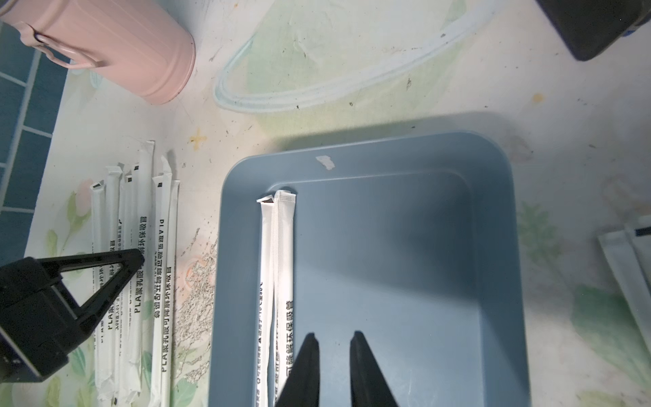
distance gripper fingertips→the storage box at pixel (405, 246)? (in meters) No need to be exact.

That's about 0.09m.

